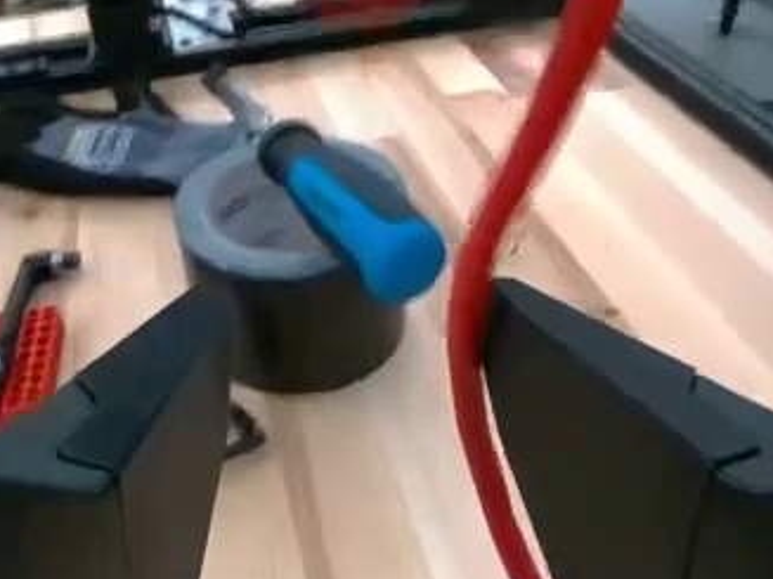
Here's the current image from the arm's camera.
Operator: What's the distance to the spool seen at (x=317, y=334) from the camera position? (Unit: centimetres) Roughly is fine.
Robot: approx. 32 centimeters
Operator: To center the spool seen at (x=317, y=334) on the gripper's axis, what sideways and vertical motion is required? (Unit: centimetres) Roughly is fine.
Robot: right: 1 centimeter, down: 11 centimeters
